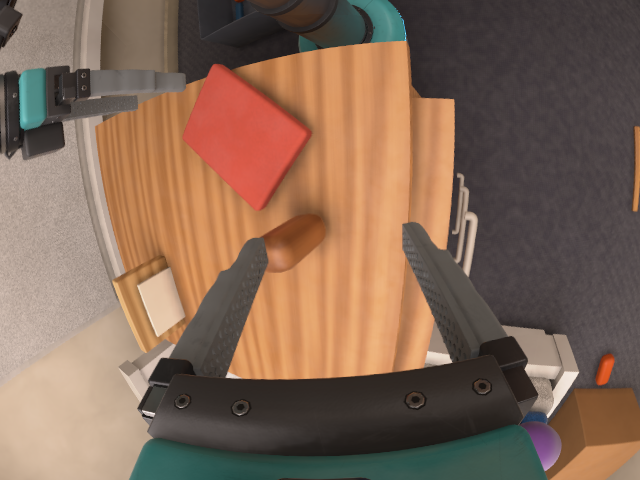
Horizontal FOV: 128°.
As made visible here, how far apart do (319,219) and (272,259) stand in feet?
0.361

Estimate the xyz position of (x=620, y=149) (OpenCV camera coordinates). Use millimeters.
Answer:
(1282, -386, 694)

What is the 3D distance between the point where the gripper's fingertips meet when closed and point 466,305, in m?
0.093

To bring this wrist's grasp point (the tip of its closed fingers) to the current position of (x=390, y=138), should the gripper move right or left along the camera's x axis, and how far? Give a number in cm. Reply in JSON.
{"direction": "right", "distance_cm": 8.5}

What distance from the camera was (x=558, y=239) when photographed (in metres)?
0.968

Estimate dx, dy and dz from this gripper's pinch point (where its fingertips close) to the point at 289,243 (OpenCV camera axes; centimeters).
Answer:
(-4.5, 0.2, 17.6)

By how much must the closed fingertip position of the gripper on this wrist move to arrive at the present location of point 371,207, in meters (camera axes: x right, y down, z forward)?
(0.065, -0.048, 0.233)

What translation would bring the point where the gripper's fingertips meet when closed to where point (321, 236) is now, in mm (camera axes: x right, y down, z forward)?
(-6, -7, 248)

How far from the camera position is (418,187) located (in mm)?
438

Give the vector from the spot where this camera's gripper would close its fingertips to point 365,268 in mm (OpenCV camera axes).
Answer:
(63, 43, 272)

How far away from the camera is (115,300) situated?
4.274ft

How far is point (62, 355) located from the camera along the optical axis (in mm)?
1014

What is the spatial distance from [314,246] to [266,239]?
7.8 cm

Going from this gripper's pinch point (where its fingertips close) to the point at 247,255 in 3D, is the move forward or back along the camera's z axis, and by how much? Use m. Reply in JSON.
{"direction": "back", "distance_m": 0.021}

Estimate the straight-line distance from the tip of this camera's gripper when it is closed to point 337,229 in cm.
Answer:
27.0

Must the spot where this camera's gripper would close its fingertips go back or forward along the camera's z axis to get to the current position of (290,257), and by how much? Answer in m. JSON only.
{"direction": "forward", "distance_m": 0.175}

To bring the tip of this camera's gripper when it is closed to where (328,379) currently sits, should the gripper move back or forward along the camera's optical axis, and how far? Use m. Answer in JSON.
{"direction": "back", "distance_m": 0.109}

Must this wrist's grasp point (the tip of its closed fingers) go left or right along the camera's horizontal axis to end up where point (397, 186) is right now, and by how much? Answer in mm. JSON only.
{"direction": "right", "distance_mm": 97}

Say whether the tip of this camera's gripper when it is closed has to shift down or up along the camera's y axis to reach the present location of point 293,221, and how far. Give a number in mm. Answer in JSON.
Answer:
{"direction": "up", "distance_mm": 27}

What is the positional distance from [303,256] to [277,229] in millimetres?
49
